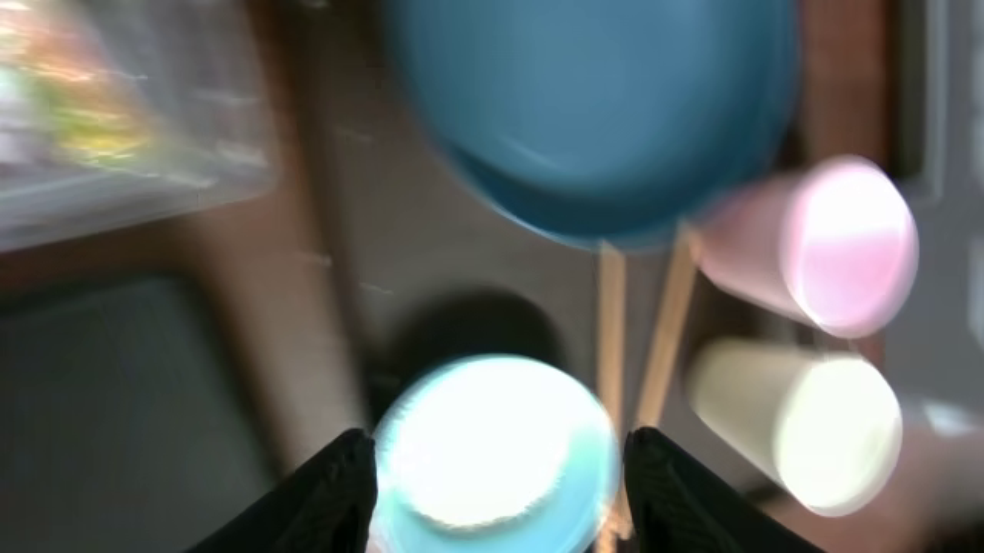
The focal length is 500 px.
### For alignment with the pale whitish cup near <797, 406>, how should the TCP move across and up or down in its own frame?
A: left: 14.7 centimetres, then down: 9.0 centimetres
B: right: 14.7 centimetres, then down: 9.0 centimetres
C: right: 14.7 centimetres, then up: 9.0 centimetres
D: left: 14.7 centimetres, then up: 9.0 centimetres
B: right: 14.7 centimetres, then down: 9.0 centimetres

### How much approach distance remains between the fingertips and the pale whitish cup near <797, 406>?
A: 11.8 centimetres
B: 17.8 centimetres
A: 11.8 centimetres

